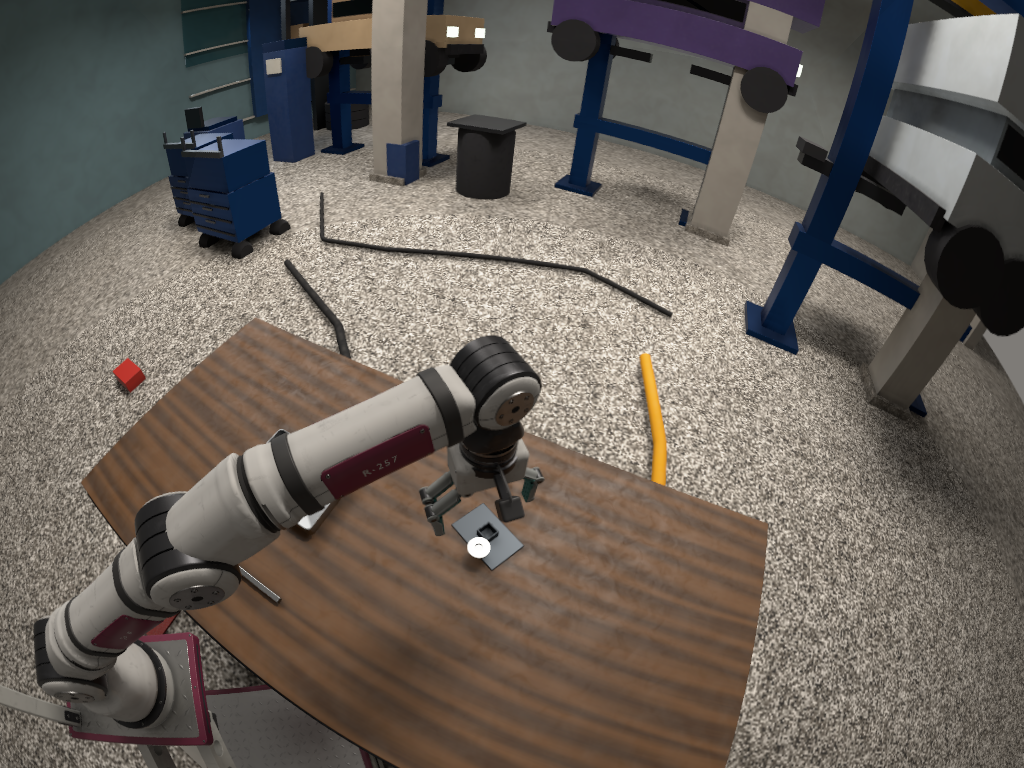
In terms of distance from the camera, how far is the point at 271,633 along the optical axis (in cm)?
59.5

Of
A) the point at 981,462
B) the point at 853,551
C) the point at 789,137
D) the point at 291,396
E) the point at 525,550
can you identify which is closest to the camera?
the point at 525,550

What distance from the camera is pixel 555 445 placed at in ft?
3.139

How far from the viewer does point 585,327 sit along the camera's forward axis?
8.810 ft

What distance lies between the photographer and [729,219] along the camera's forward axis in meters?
3.799

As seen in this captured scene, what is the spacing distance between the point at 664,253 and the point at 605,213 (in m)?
0.840

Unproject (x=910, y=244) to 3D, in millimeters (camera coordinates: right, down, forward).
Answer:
(6858, -2401, 5061)

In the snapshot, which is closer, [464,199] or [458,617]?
[458,617]

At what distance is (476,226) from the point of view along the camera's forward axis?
355.8 centimetres

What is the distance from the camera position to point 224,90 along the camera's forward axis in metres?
4.838

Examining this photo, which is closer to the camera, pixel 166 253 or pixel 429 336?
pixel 429 336

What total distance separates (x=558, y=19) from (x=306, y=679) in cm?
472.9

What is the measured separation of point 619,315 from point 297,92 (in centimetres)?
486.6

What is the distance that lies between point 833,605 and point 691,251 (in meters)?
3.191

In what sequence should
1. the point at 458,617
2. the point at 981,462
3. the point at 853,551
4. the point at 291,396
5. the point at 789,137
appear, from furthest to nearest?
1. the point at 789,137
2. the point at 981,462
3. the point at 853,551
4. the point at 291,396
5. the point at 458,617

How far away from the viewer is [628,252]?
3506 mm

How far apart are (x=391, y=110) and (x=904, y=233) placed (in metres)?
7.987

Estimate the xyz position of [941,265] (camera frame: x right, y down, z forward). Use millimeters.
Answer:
(2002, -552, 1288)

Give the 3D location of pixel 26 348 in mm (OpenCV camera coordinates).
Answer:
(-4066, -297, 2026)

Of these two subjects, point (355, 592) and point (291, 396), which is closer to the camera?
point (355, 592)

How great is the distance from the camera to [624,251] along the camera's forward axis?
3.509 m

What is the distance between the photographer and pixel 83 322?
7.559 ft

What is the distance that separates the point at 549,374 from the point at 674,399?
0.711m
